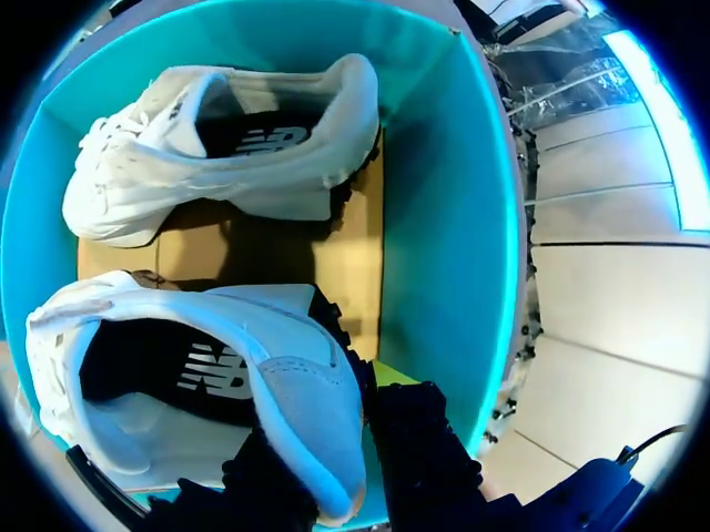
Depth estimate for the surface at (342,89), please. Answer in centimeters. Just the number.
7.9
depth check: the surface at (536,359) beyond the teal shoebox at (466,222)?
yes
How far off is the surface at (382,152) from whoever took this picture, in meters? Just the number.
0.206
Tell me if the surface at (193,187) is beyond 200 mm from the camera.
no
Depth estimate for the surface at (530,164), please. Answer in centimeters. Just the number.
130.7
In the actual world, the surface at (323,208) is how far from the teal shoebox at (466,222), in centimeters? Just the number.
10.8
